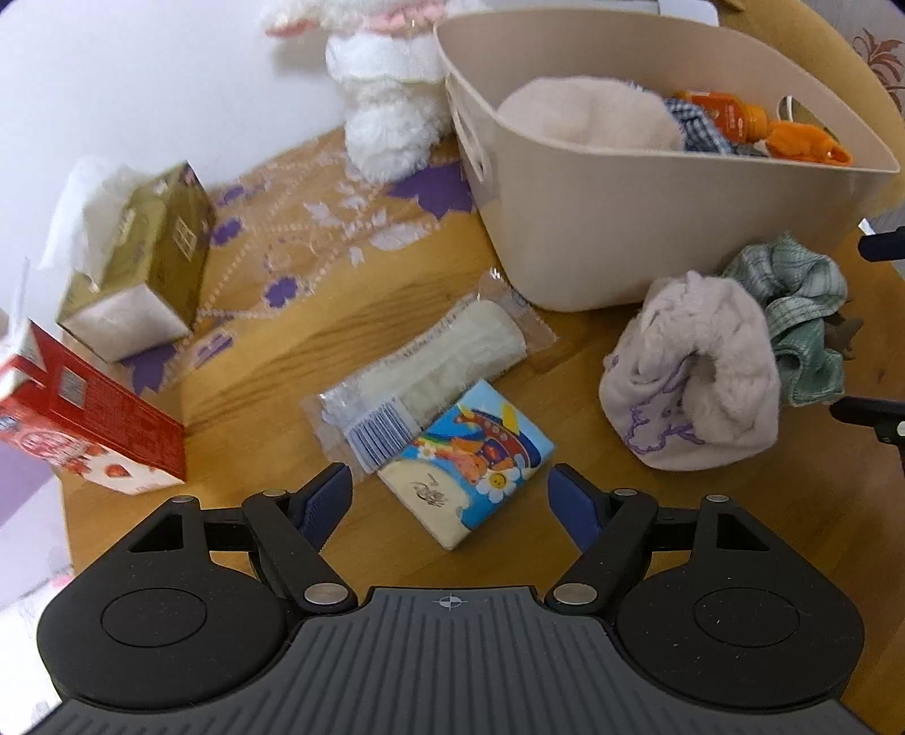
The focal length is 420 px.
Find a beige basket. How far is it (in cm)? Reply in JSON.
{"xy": [582, 228], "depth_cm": 15.9}
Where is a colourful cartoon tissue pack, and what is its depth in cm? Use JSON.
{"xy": [482, 450], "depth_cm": 18.1}
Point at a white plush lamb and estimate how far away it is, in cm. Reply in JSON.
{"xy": [382, 47], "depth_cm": 22.1}
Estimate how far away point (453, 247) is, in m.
0.265
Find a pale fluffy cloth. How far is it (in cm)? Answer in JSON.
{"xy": [689, 386], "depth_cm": 14.8}
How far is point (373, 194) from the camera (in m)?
0.300
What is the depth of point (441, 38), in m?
0.205
